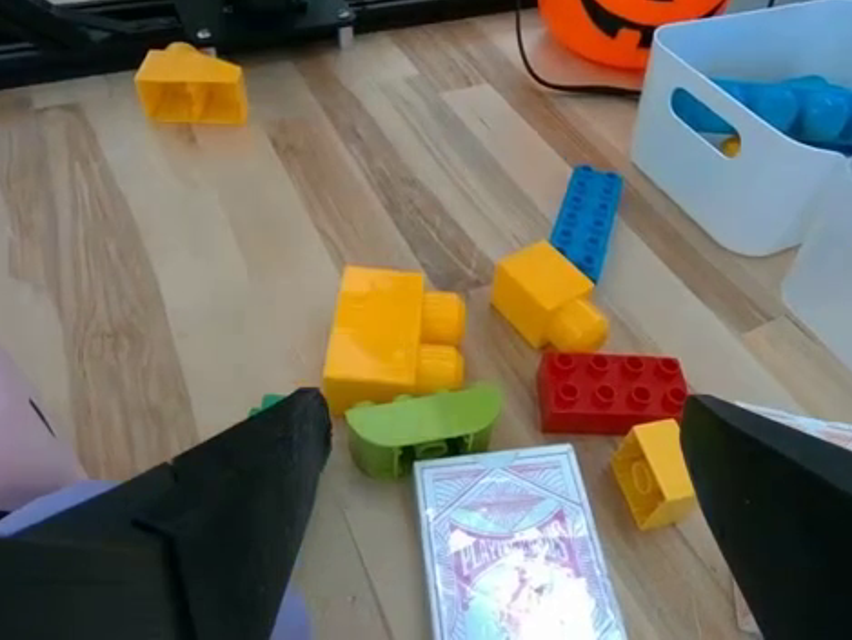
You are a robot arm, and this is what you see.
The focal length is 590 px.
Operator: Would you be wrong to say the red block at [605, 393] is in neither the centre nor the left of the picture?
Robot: no
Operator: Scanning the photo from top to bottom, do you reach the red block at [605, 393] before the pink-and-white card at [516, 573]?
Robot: yes
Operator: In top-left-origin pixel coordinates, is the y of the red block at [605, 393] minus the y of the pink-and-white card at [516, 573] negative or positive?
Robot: negative
